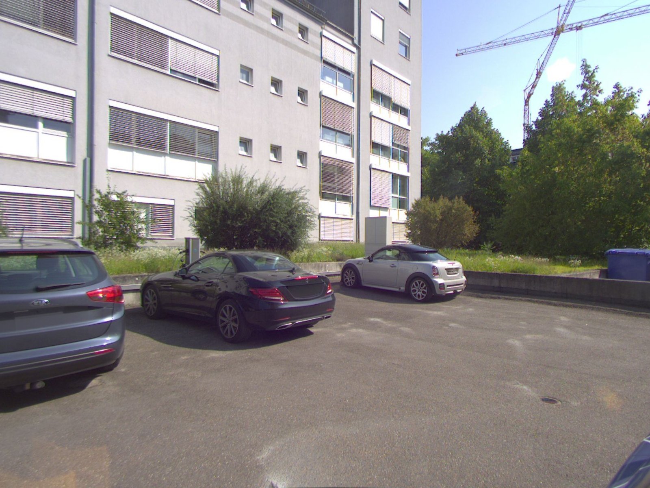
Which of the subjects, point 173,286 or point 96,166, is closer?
point 173,286

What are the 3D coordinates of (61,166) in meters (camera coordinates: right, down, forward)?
(-8.19, -2.34, 12.72)

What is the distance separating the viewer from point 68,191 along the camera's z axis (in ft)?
42.2

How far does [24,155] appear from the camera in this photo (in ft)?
39.8

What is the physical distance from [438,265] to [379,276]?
178 centimetres

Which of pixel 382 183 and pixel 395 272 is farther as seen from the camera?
pixel 382 183

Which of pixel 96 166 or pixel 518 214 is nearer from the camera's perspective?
pixel 96 166

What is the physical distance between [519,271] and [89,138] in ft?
45.0

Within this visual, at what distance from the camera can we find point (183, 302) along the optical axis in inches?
271

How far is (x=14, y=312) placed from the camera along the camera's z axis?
354 centimetres

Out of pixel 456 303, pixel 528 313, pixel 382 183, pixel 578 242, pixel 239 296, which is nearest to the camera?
pixel 239 296

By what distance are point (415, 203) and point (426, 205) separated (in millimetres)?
973

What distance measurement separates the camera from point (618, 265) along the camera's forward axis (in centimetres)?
1278

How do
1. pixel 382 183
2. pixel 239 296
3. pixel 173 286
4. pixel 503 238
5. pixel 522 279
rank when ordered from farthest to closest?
1. pixel 382 183
2. pixel 503 238
3. pixel 522 279
4. pixel 173 286
5. pixel 239 296

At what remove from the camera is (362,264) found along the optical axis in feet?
38.0

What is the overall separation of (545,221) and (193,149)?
606 inches

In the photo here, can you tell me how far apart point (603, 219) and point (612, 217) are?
8.74ft

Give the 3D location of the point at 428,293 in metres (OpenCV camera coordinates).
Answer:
(2.54, 1.17, 9.88)

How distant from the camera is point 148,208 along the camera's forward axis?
1478 cm

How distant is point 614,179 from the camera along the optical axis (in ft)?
58.6

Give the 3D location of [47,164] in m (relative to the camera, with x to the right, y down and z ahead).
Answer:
(-8.45, -2.33, 12.43)

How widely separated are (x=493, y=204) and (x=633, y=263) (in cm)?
2251

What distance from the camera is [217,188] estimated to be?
42.9 ft
